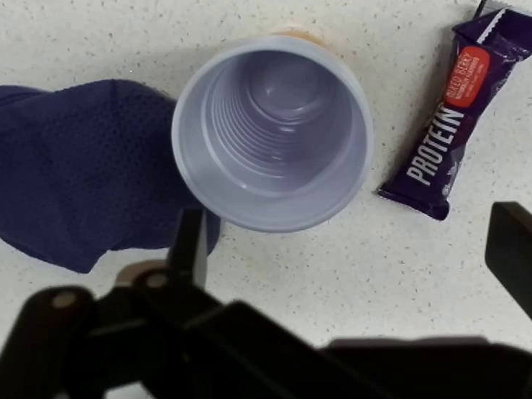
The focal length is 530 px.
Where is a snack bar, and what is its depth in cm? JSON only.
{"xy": [451, 121], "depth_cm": 32.9}
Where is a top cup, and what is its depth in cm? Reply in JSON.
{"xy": [280, 121], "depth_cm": 35.5}
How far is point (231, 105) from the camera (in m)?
0.319
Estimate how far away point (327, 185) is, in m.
0.280
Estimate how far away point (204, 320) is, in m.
0.095
